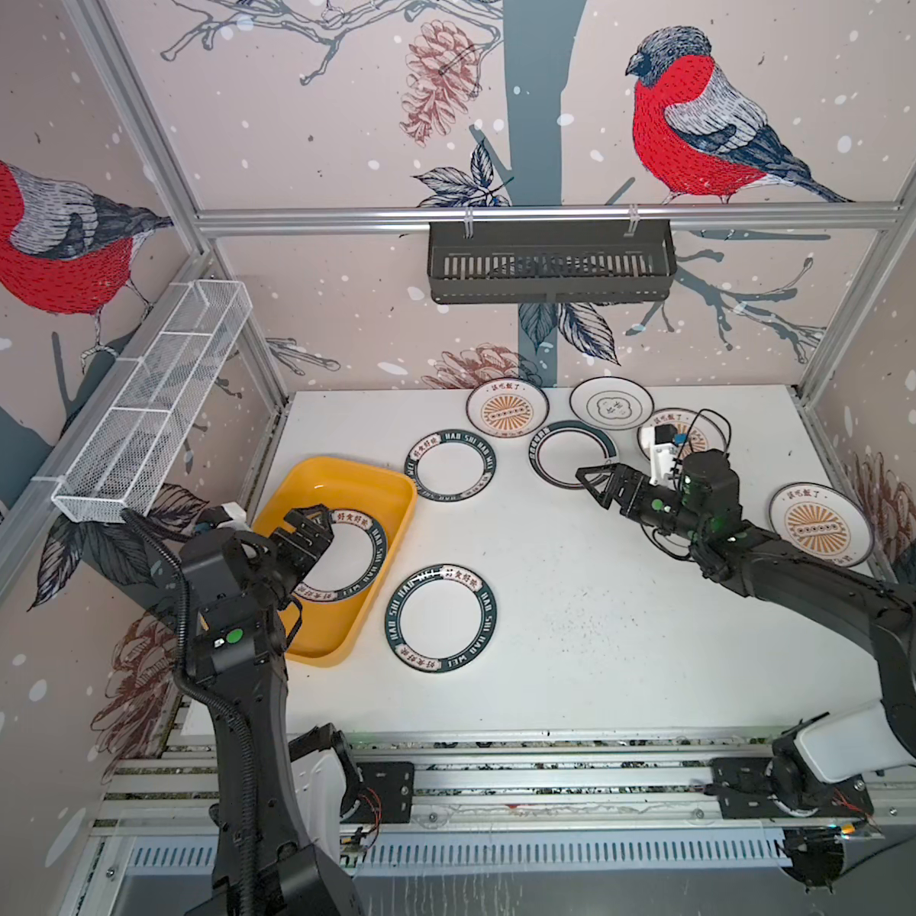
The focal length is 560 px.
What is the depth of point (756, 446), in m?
1.126
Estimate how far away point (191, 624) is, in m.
0.566
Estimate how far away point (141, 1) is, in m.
0.734
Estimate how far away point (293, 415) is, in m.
1.199
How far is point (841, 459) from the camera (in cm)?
115.0
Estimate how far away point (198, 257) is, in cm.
95.9
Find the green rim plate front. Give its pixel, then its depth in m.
(439, 618), 0.897 m
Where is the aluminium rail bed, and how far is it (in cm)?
(150, 778), 77.4 cm
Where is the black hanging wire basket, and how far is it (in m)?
(477, 262), 1.076 m
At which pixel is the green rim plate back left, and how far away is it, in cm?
(446, 465), 110.3 cm
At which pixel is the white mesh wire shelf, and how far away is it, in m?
(155, 394), 0.802 m
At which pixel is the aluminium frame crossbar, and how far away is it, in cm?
(215, 219), 93.1 cm
